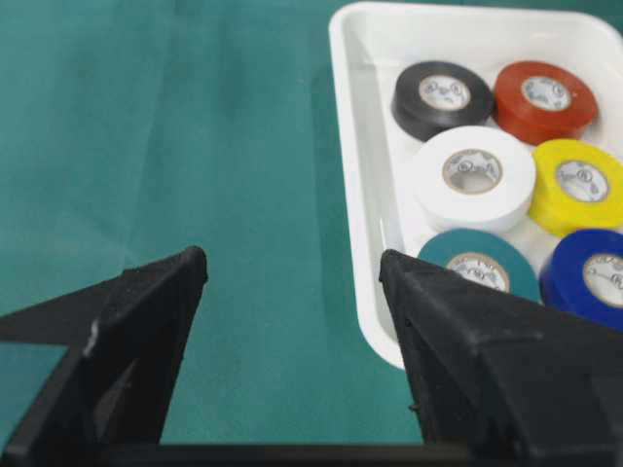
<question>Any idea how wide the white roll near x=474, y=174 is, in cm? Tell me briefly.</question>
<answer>roughly 7.3 cm</answer>
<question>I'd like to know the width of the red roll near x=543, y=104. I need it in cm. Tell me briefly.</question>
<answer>The red roll near x=543, y=104: about 7.3 cm.</answer>
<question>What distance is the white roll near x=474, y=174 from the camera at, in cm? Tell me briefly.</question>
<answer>About 41.8 cm from the camera.</answer>
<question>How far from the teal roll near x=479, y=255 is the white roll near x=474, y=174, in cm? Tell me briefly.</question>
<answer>About 7.3 cm apart.</answer>
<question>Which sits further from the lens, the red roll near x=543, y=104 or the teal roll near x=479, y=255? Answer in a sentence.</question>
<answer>The more distant is the red roll.</answer>
